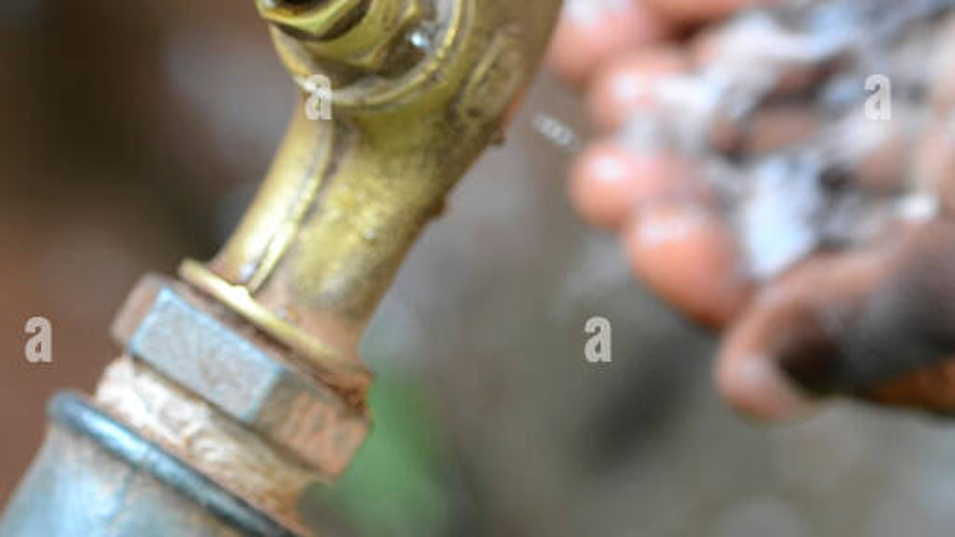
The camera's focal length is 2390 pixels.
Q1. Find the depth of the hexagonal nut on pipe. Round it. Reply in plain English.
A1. About 11 inches from the camera.

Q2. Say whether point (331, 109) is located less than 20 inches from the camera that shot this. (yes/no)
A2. Yes

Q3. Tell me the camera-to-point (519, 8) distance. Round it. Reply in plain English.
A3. I'd say 13 inches.

